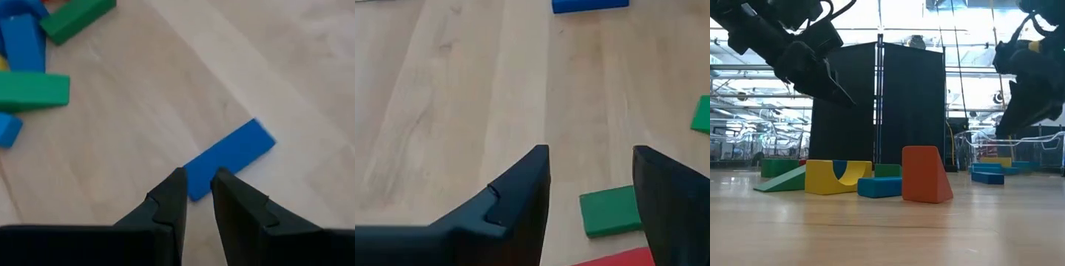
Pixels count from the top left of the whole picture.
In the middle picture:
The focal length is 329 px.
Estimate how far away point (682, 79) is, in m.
0.254
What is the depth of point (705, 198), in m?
0.068
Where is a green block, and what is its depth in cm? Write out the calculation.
Location: (611, 209)
Opposite edges: (606, 190), (614, 234)
Apparent span = √((614 - 606)² + (234 - 190)²) = 45 px
True span ≈ 2.6 cm
Depth = focal length × true span / apparent span = 329 × 2.6 / 45 = 19.0 cm
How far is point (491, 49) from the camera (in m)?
0.302
